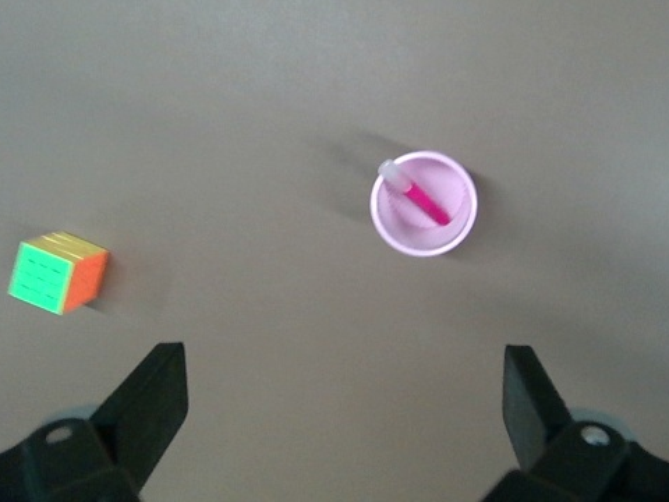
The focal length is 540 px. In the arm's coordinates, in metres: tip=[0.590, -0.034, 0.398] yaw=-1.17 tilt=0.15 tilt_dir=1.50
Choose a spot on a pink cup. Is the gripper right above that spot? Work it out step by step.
Pink cup: at (404, 226)
Spot straight below the gripper: (419, 227)
Gap right in the picture ≈ -0.014 m
Gap up in the picture ≈ 0.001 m
Picture right, in the arm's axes = (cos(yaw), sin(yaw)) = (cos(-1.17), sin(-1.17)) = (0.390, -0.921)
Picture up, in the arm's axes = (-sin(yaw), cos(yaw)) = (0.921, 0.390)
Move = gap right * picture right + gap up * picture up = -0.014 * (0.390, -0.921) + 0.001 * (0.921, 0.390) = (-0.005, 0.013) m
New position = tip + move = (0.590, -0.034) + (-0.005, 0.013) = (0.585, -0.021) m
Distance to move = sqrt((-0.005)^2 + 0.013^2) = 0.014 m
Lined up (within 0.02 m)? 0.014 < 0.02, so yes
